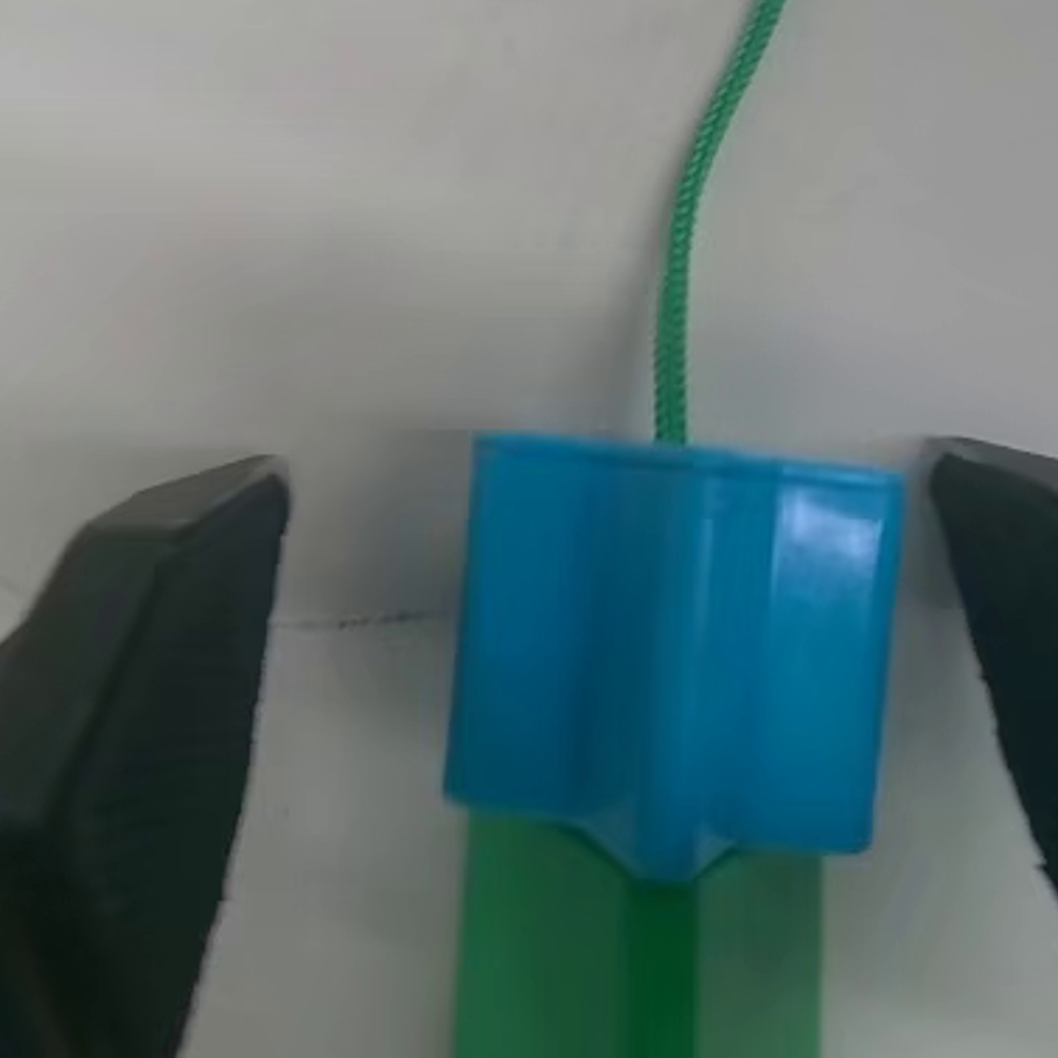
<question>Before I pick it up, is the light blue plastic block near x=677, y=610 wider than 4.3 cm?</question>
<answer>nope</answer>
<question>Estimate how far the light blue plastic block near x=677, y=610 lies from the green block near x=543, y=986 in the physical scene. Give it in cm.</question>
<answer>They're about 3.7 cm apart.</answer>
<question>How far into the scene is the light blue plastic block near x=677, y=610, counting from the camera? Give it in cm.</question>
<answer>Roughly 7.7 cm from the viewpoint.</answer>
